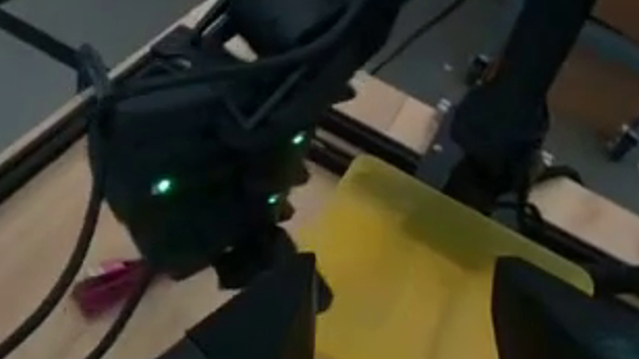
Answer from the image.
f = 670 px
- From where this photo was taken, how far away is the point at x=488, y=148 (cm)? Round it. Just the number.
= 63
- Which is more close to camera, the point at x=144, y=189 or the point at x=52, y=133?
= point at x=144, y=189
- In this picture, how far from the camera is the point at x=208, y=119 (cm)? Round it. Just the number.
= 34
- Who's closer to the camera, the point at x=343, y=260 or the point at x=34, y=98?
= point at x=343, y=260
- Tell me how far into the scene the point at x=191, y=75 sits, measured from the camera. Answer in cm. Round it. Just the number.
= 35
